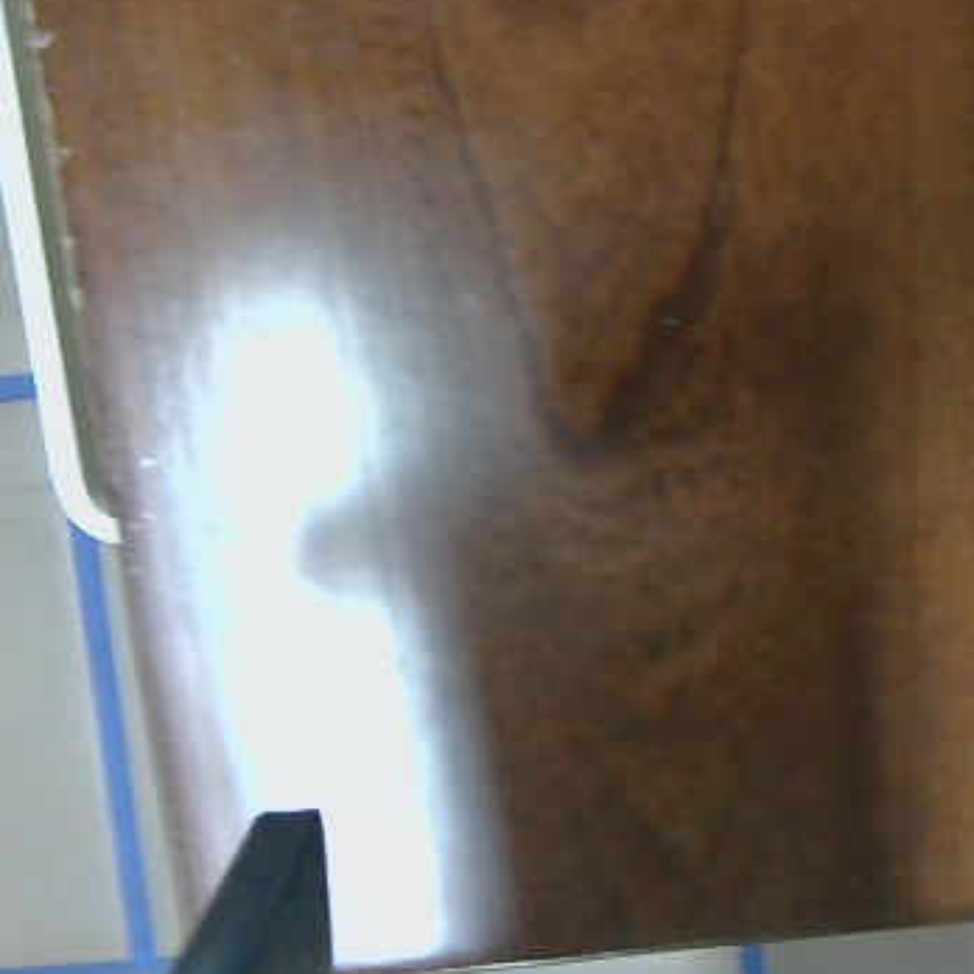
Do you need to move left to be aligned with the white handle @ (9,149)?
yes
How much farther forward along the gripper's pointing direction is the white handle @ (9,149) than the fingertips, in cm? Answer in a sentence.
Along the gripper's pointing direction, the white handle @ (9,149) lies ahead of the fingertips by 20 cm.
